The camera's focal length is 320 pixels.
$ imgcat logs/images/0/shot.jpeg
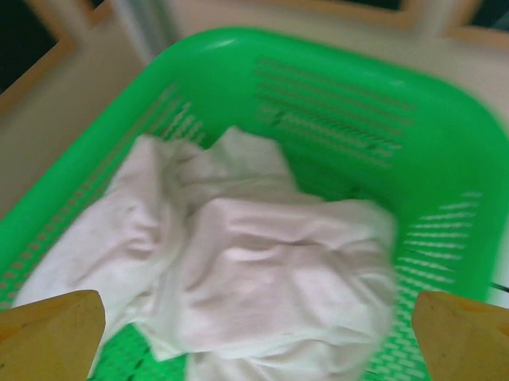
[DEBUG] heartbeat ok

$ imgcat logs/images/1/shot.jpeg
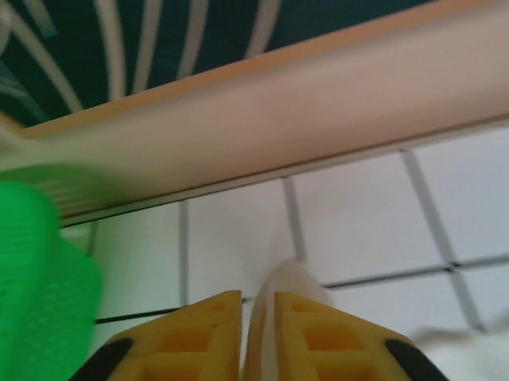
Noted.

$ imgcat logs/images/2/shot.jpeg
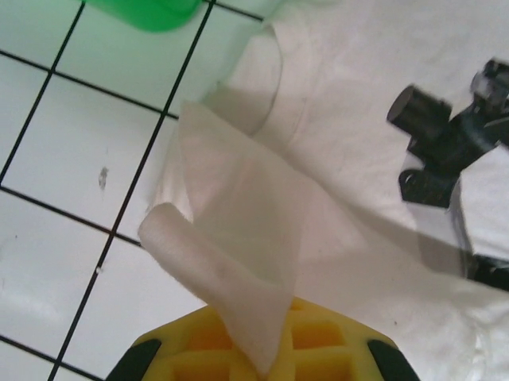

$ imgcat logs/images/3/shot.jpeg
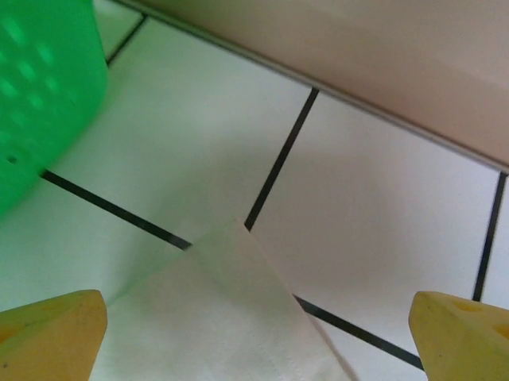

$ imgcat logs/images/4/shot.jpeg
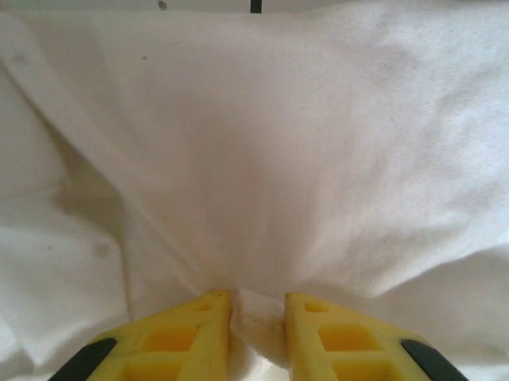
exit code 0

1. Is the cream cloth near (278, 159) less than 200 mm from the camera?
Yes
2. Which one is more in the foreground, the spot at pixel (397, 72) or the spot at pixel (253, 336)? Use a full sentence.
In the depth comparison of the spot at pixel (397, 72) and the spot at pixel (253, 336), the closer one is the spot at pixel (253, 336).
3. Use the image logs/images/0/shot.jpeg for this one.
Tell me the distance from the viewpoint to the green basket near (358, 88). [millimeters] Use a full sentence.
Along the camera's viewing axis, the green basket near (358, 88) is 243 mm out.
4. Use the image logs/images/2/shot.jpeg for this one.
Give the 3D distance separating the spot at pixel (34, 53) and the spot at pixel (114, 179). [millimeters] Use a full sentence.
As the crow flies, the spot at pixel (34, 53) to the spot at pixel (114, 179) is 126 mm.
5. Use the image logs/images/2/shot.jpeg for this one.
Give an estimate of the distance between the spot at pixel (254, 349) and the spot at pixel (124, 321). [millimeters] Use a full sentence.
The 3D distance between the spot at pixel (254, 349) and the spot at pixel (124, 321) comes to 202 mm.
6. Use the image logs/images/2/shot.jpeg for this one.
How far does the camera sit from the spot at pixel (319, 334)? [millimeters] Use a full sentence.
Measured from the camera, the spot at pixel (319, 334) is 71 mm away.
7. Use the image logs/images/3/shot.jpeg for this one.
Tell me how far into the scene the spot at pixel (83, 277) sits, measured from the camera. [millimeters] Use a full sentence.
In camera coordinates, the spot at pixel (83, 277) has a depth of 124 mm.
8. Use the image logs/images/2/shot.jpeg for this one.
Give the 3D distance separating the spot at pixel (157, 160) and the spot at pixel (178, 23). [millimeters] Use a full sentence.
Going straight from the spot at pixel (157, 160) to the spot at pixel (178, 23) covers 107 mm.
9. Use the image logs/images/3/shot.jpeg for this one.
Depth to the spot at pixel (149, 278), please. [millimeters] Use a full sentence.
The depth of the spot at pixel (149, 278) is 126 mm.
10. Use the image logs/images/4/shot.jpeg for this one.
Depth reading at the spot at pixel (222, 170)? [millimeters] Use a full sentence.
The depth of the spot at pixel (222, 170) is 114 mm.
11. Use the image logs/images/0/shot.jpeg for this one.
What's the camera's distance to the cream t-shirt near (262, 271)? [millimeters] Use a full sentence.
The distance from the camera to the cream t-shirt near (262, 271) comes out to 209 mm.
